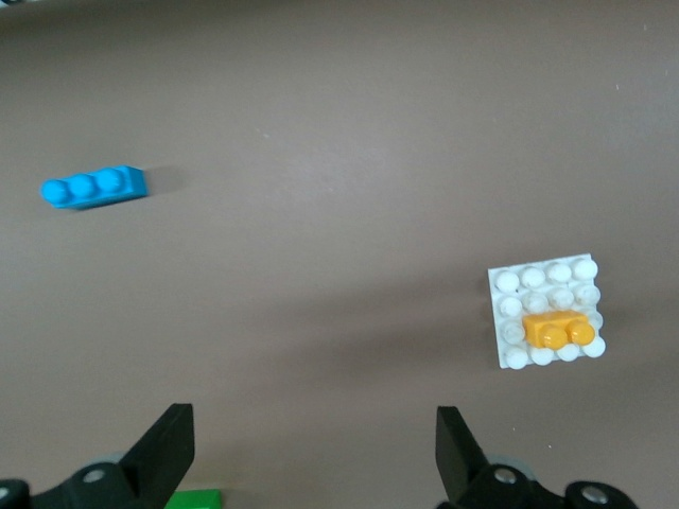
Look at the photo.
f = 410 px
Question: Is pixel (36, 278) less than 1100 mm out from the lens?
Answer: yep

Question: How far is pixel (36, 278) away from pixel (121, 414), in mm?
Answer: 203 mm

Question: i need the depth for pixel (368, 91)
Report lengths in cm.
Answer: The depth is 48.9 cm.

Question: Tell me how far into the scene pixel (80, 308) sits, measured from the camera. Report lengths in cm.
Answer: Approximately 51.5 cm.

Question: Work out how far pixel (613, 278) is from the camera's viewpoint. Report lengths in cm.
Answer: That's 51.1 cm.

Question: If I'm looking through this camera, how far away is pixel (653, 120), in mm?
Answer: 491 mm, roughly.

